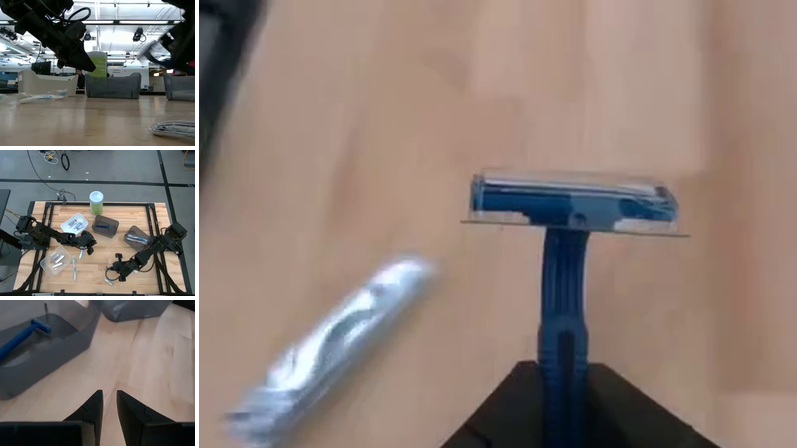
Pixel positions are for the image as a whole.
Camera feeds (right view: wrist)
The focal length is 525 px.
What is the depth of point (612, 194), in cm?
9.9
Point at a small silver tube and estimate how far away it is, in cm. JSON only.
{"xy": [331, 355], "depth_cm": 16.3}
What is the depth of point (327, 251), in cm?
18.7
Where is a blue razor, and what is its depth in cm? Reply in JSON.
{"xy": [563, 267], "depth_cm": 10.1}
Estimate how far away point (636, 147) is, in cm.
19.2
